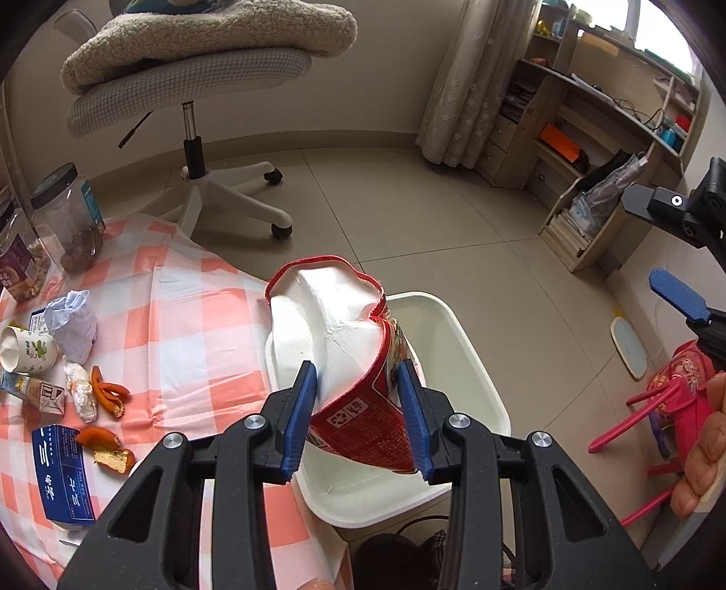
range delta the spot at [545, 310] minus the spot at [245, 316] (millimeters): 459
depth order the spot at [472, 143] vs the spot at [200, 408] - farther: spot at [472, 143]
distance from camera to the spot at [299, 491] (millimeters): 198
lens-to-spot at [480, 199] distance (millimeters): 1102
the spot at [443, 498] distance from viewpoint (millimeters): 418
